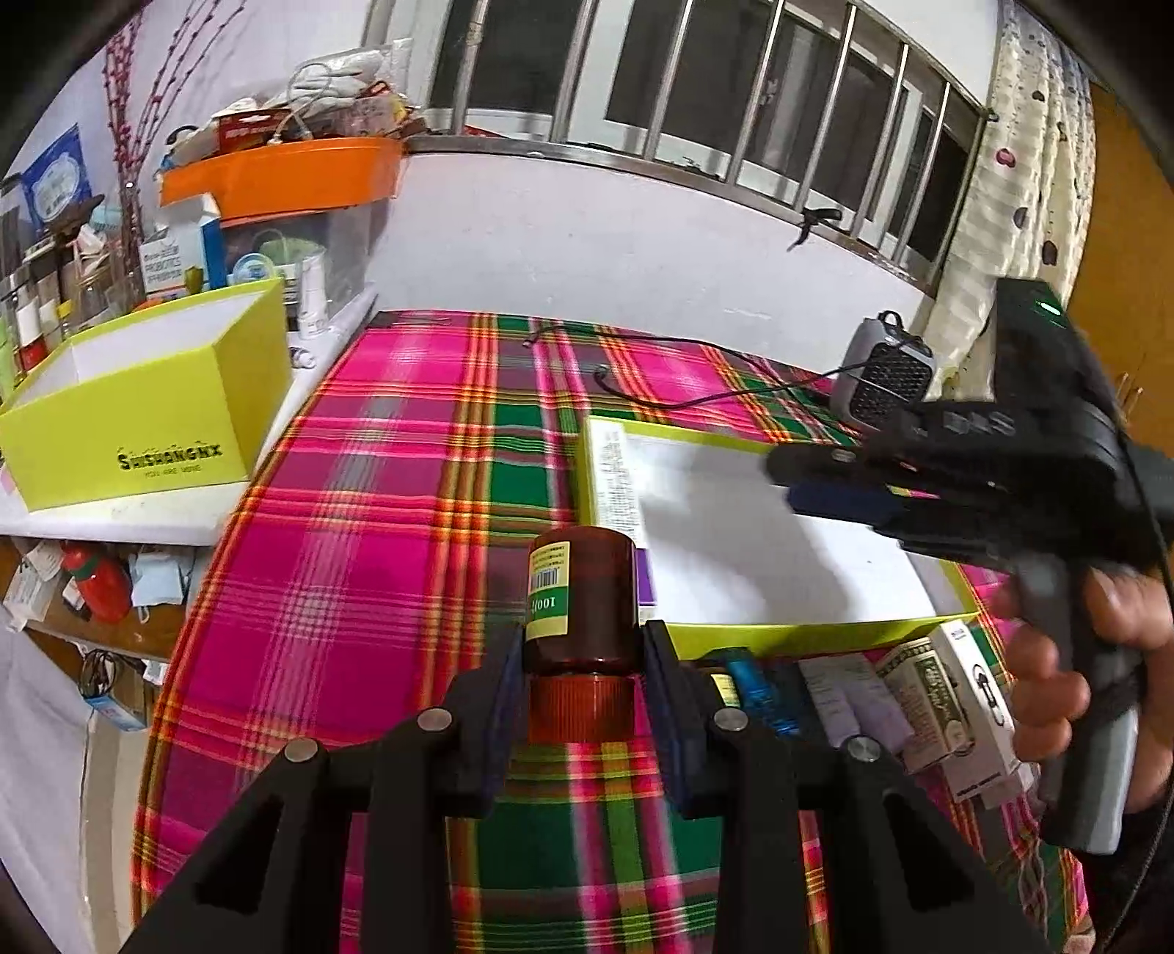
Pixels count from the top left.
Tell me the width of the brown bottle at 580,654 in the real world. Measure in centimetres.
2.9 centimetres.
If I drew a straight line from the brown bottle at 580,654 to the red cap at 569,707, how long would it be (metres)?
0.014 metres.
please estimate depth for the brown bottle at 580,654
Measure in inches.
4.1 inches.
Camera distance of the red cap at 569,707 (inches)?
4.1 inches.
